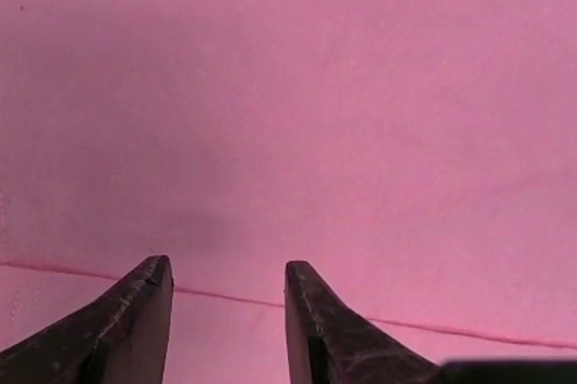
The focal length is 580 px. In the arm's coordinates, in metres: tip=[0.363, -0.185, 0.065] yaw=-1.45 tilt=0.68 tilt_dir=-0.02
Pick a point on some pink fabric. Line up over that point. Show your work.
Pink fabric: at (430, 71)
Spot straight below the gripper: (216, 226)
Offset right in the picture ≈ 0.070 m
Offset up in the picture ≈ 0.051 m
Picture right, in the arm's axes = (cos(yaw), sin(yaw)) = (cos(-1.45), sin(-1.45)) = (0.121, -0.993)
Picture up, in the arm's axes = (-sin(yaw), cos(yaw)) = (0.993, 0.121)
Move = offset right × picture right + offset up × picture up = 0.070 × (0.121, -0.993) + 0.051 × (0.993, 0.121) = (0.059, -0.063) m
New position = tip + move = (0.363, -0.185) + (0.059, -0.063) = (0.422, -0.248) m
Distance to move = √(0.059² + (-0.063)²) = 0.086 m
Lined up before the move (within 0.02 m)? 0.086 ≥ 0.02, so no
